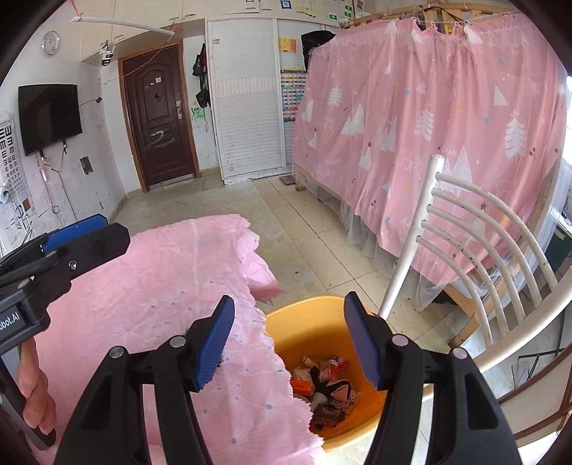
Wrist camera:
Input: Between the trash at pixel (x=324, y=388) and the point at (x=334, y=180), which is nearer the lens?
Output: trash at pixel (x=324, y=388)
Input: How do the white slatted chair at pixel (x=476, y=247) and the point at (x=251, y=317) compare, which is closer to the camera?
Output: point at (x=251, y=317)
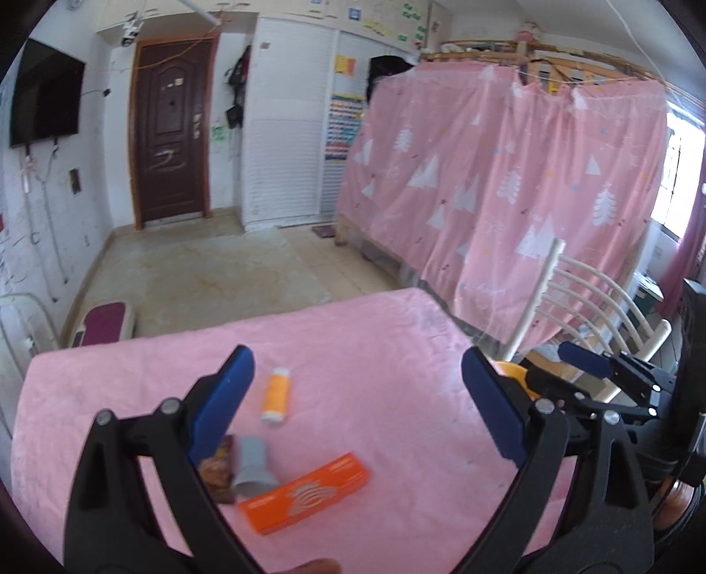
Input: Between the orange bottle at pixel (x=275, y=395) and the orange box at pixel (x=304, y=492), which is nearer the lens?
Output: orange box
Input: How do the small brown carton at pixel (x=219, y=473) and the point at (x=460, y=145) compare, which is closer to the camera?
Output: small brown carton at pixel (x=219, y=473)
